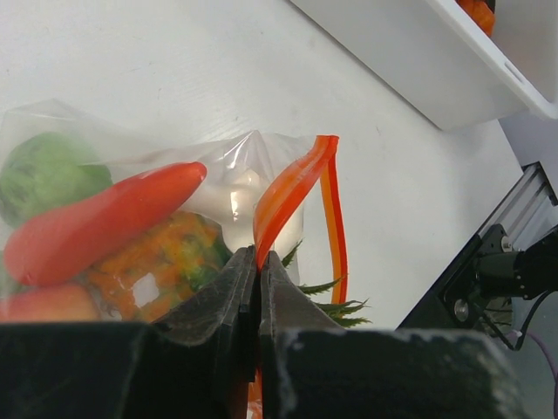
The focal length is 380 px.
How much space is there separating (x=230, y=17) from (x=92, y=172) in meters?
0.231

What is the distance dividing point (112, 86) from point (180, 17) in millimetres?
109

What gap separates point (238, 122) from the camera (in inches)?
15.45

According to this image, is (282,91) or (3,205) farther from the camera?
(282,91)

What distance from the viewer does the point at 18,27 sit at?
0.301 m

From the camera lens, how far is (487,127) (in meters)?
0.653

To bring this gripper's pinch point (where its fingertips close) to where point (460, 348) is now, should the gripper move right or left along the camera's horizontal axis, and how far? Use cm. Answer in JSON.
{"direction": "right", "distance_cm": 2.3}

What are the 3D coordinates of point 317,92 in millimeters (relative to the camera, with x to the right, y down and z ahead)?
(46, -141, 459)

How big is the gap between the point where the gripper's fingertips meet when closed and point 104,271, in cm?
18.1

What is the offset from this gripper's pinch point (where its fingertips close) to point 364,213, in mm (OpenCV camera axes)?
(112, -13, 315)

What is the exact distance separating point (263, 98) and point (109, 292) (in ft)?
0.834

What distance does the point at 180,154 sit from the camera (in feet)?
1.132

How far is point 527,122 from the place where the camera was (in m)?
0.706

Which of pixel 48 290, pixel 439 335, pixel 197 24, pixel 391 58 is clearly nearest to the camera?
pixel 439 335

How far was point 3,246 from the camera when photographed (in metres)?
0.271

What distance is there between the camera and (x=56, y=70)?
1.017 feet

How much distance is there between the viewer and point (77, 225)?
0.900 ft

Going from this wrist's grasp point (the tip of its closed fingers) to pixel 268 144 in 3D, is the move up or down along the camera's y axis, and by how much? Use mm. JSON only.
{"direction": "up", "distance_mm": 86}

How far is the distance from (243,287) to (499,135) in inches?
27.79

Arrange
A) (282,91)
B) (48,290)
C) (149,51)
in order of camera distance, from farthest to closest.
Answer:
(282,91), (149,51), (48,290)

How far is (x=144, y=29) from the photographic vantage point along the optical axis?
0.357 meters

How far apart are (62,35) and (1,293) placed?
215 millimetres

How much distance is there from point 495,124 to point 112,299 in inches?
26.58

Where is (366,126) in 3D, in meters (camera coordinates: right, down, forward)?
(0.113, -0.108, 0.493)

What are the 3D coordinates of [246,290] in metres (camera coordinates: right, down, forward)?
(-0.009, 0.022, 0.103)

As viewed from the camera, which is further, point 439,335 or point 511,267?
point 511,267

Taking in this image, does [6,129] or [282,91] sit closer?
[6,129]
